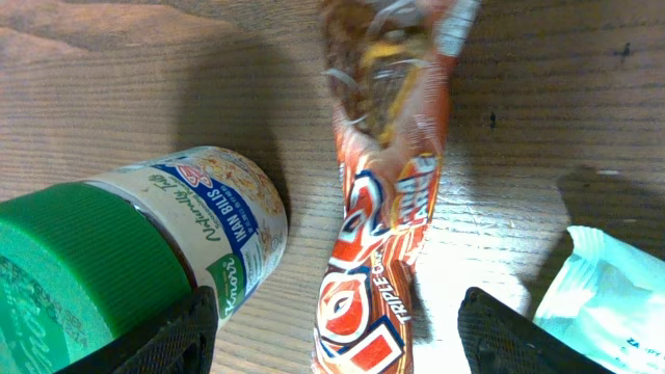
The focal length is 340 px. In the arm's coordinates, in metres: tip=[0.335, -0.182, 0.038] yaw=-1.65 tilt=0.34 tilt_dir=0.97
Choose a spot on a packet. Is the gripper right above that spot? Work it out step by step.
Packet: pixel (393, 39)
Spot straight below the gripper: (336, 297)
Gap right in the picture ≈ 0.009 m
Gap up in the picture ≈ 0.072 m
Picture right, in the arm's axes = (cos(yaw), sin(yaw)) = (cos(-1.65), sin(-1.65)) = (-0.079, -0.997)
Picture up, in the arm's axes = (-sin(yaw), cos(yaw)) = (0.997, -0.079)
Move = gap right · picture right + gap up · picture up = 0.009 · (-0.079, -0.997) + 0.072 · (0.997, -0.079) = (0.071, -0.015) m
Goal = tip + move = (0.335, -0.182) + (0.071, -0.015) = (0.406, -0.197) m
Length of the move = √(0.071² + (-0.015)²) = 0.073 m
Lined up (within 0.02 m)? 0.073 ≥ 0.02, so no
